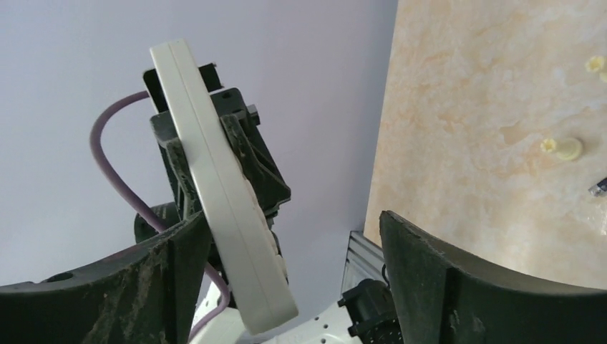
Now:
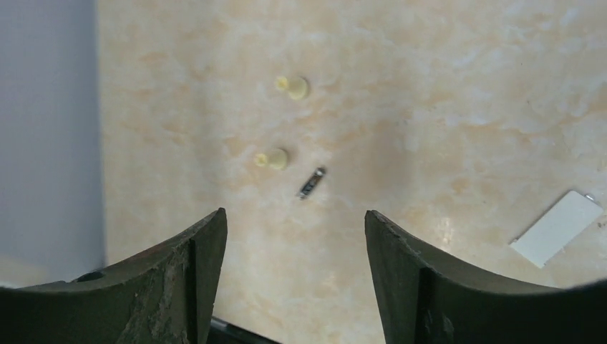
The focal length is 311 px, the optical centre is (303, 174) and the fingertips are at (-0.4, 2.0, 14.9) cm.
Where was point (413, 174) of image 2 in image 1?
out of view
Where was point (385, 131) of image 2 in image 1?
out of view
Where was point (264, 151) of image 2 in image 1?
[553, 138]
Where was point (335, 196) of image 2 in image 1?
out of view
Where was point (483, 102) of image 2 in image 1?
out of view
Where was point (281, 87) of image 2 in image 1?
[594, 68]
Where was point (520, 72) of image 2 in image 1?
out of view
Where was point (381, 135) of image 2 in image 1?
out of view
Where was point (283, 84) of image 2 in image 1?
[597, 64]
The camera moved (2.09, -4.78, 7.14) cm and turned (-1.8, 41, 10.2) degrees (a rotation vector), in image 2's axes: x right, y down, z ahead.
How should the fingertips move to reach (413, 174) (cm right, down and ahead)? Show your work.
Match in image 1: out of view, so can't triangulate
Estimated depth ≈ 28.8 cm
Right of the camera = (x − centre x) × depth ÷ focal length = (413 − 303) × 28.8 ÷ 311 = 10.2 cm
Down from the camera = (y − centre y) × depth ÷ focal length = (174 − 174) × 28.8 ÷ 311 = 0.0 cm
Offset = (right, down, depth) − fingertips = (10.2, 0.0, 28.8) − (-0.4, 2.0, 14.9) = (10.6, -2.0, 13.9) cm
Between the fingers? no
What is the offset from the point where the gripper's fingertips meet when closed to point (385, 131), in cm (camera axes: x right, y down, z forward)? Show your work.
Match in image 1: out of view, so can't triangulate
Estimated depth ≈ 29.8 cm
Right of the camera = (x − centre x) × depth ÷ focal length = (385 − 303) × 29.8 ÷ 311 = 7.9 cm
Down from the camera = (y − centre y) × depth ÷ focal length = (131 − 174) × 29.8 ÷ 311 = -4.1 cm
Offset = (right, down, depth) − fingertips = (7.9, -4.1, 29.8) − (-0.4, 2.0, 14.9) = (8.3, -6.1, 14.9) cm
Between the fingers? no
